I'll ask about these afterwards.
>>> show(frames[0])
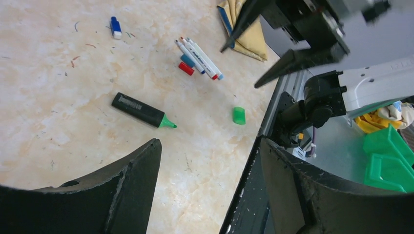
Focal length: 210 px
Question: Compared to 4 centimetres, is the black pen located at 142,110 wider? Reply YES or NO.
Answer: NO

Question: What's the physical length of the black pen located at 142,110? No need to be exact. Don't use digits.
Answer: ten centimetres

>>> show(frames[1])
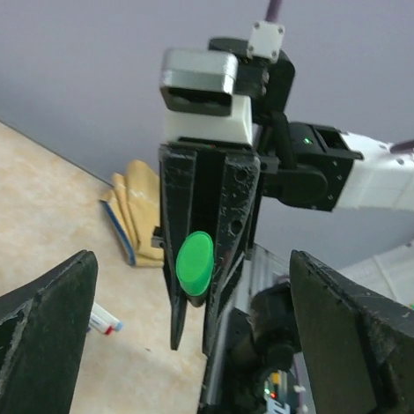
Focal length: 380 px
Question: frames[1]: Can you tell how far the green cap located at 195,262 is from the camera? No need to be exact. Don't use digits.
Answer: eighteen centimetres

